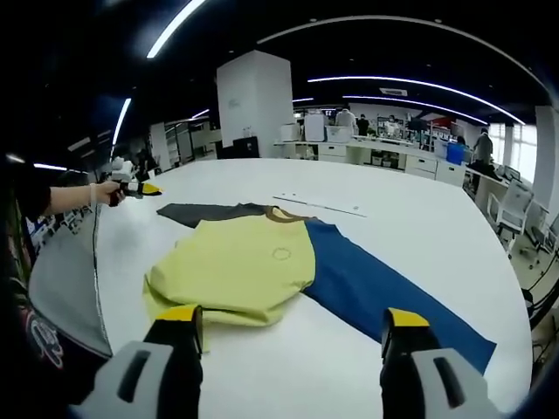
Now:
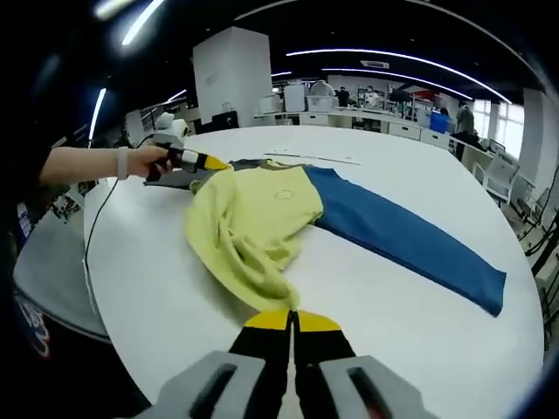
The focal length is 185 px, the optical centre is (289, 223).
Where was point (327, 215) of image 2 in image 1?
[317, 283]
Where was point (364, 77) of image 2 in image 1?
[384, 105]
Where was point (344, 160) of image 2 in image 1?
[351, 210]
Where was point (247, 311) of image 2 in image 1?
hidden
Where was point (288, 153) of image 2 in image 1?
[296, 198]
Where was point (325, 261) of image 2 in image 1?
[304, 333]
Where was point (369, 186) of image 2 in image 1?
[370, 246]
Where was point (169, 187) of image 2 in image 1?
[177, 221]
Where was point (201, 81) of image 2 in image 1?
[224, 103]
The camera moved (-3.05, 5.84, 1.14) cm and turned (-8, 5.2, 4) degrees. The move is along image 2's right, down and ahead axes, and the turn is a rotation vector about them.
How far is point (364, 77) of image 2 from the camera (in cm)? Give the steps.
Match in image 1: (384, 105)
Lens distortion: too large to triangulate
Depth ≈ 422.8 cm
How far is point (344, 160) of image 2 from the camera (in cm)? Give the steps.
Match in image 1: (351, 210)
Lens distortion: too large to triangulate
Depth ≈ 44.7 cm
